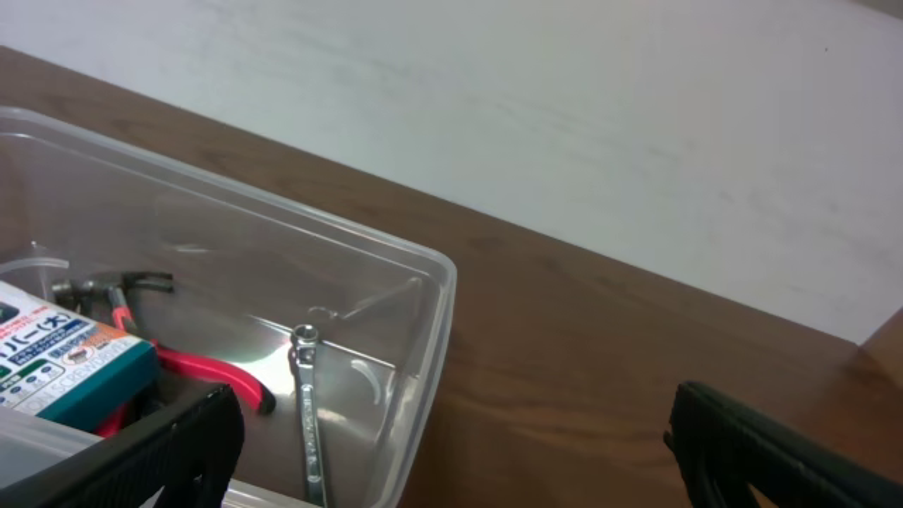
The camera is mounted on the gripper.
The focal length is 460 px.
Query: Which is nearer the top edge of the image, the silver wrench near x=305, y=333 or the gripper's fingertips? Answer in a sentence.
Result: The silver wrench near x=305, y=333 is nearer the top of the image than the gripper's fingertips.
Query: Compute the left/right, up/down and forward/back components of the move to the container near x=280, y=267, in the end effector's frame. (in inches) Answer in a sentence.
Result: The TCP reaches the container near x=280, y=267 after a tool-frame translation of 4.6 in left, 2.8 in down and 8.3 in forward.
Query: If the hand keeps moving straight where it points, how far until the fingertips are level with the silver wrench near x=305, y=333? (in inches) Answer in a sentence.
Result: Along where the gripper points, the separation between its tips and the silver wrench near x=305, y=333 is 8.2 in.
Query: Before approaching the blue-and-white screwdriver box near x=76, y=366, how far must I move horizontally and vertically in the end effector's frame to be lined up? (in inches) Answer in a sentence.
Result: The in-plane displacement from the gripper axis to the blue-and-white screwdriver box near x=76, y=366 amounts to 7.0 in left and 2.7 in down.
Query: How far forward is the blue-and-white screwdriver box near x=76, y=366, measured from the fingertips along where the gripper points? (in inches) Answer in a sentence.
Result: Moving straight along its axis, the tool tip reaches the level of the blue-and-white screwdriver box near x=76, y=366 after 4.0 in.
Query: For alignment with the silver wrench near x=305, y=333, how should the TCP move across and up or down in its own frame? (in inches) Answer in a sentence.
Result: The in-plane displacement from the gripper axis to the silver wrench near x=305, y=333 amounts to 4.2 in left and 4.9 in down.
